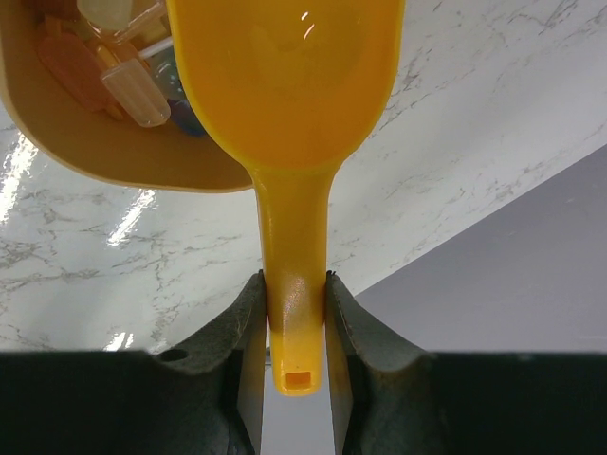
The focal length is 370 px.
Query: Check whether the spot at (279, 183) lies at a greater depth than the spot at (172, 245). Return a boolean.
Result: False
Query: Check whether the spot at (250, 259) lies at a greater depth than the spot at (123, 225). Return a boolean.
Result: True
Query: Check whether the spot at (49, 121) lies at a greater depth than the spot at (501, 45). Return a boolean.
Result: False
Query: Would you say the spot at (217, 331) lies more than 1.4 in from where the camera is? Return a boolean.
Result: True
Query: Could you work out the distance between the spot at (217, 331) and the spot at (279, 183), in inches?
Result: 1.7 in
